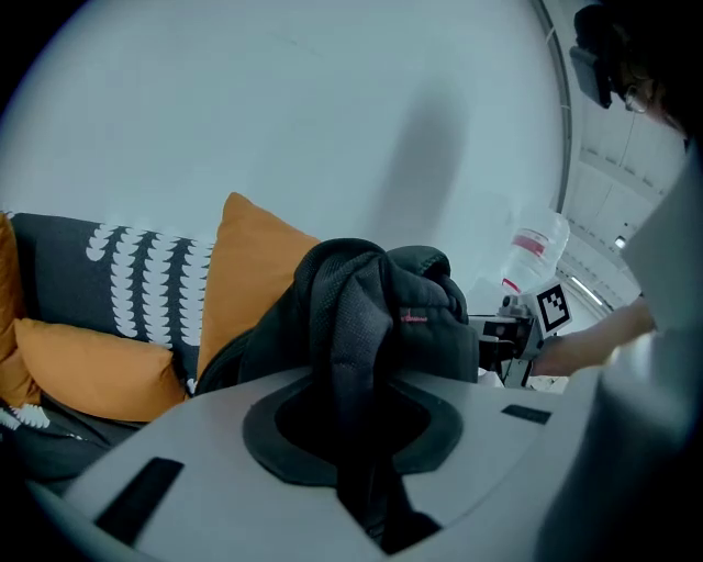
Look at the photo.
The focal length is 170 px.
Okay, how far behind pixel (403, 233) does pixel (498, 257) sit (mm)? ~251 mm
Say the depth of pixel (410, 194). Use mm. ~369 mm
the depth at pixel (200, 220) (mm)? ~217 mm
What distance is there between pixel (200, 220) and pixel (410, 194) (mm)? ~444 mm
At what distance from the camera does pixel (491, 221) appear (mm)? ~597 mm
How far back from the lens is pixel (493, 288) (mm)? ~651 mm
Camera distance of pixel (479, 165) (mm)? ~391 mm
